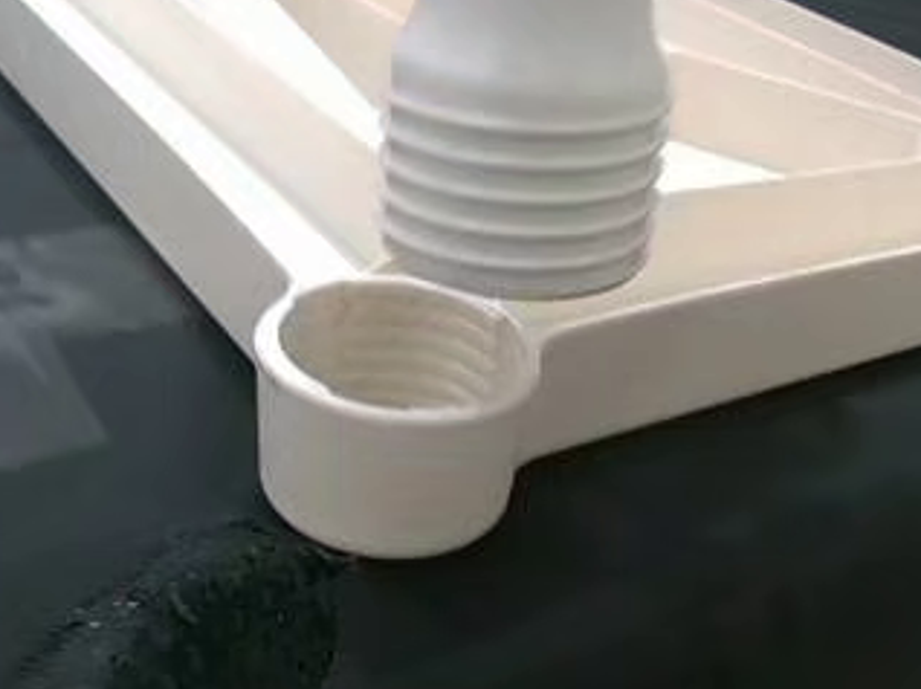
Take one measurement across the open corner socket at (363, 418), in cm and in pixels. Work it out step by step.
Real span ≈ 5.0 cm
Opposite edges: (262, 418), (522, 418)
Span in pixels = 522 - 262 = 260 px
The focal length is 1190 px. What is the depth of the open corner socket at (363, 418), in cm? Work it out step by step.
Distance from the camera = focal length * real span / span in pixels = 1190 * 5.0 / 260 = 22.9 cm
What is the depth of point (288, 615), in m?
0.093
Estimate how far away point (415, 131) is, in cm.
20.7
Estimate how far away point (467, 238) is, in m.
0.211
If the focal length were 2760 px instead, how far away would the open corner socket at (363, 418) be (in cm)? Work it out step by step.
Distance from the camera = focal length * real span / span in pixels = 2760 * 5.0 / 260 = 53.1 cm
